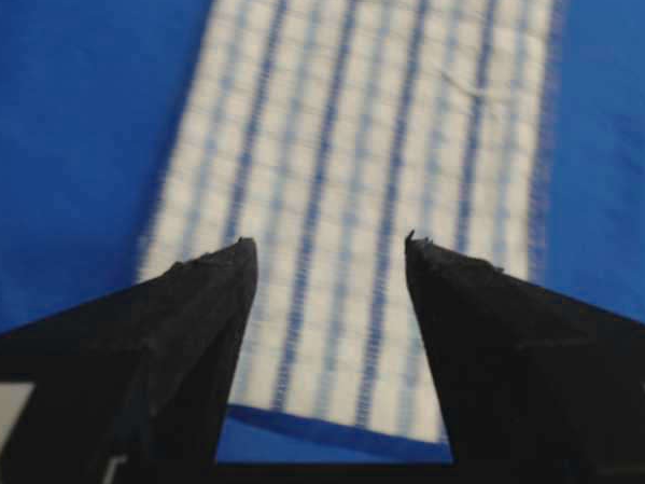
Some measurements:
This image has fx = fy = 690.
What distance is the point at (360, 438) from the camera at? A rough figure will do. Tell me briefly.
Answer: Close to 9 inches.
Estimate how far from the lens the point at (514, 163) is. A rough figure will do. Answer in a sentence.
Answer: It's 10 inches away.
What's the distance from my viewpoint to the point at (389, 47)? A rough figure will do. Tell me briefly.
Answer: Maybe 11 inches.
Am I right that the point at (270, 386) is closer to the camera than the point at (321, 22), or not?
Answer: Yes.
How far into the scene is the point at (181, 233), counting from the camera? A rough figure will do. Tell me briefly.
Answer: Estimated at 9 inches.
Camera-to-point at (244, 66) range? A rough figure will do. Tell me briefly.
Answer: Approximately 10 inches.
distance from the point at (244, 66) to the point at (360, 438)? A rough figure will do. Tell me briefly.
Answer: Straight line: 6 inches.
